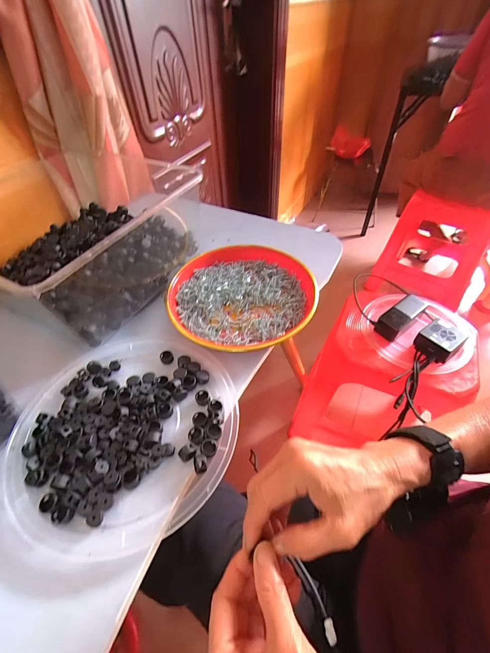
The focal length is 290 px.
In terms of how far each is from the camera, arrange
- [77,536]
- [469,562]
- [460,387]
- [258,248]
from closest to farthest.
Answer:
[469,562] < [77,536] < [258,248] < [460,387]

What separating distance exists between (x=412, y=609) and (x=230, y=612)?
0.526 feet

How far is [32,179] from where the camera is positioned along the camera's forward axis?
489mm

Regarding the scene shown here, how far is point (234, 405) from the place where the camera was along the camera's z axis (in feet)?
1.129

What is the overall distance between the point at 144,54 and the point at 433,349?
3.286 feet

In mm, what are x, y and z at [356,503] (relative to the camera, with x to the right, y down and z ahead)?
(79, 125, 205)

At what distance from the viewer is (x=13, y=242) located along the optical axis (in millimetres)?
506

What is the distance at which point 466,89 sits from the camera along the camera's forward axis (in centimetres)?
107.2

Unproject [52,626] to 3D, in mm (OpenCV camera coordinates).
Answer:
(-147, 230, 222)

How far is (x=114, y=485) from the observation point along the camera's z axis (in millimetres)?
276

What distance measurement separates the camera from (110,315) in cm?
39.6

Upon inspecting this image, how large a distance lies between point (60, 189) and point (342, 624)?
28.89 inches

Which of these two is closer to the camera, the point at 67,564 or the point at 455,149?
the point at 67,564

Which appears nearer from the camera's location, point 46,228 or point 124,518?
point 124,518

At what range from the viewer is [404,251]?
1611 millimetres

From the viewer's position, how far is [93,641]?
0.215 meters

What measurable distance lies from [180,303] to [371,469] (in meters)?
0.326

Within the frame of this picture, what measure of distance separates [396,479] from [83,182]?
0.665 metres

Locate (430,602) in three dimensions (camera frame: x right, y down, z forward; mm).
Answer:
(148, 220, 232)

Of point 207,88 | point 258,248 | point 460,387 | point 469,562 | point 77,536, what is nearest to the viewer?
point 469,562

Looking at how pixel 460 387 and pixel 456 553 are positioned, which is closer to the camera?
pixel 456 553

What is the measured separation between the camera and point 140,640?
667mm

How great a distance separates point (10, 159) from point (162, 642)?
1.033 m
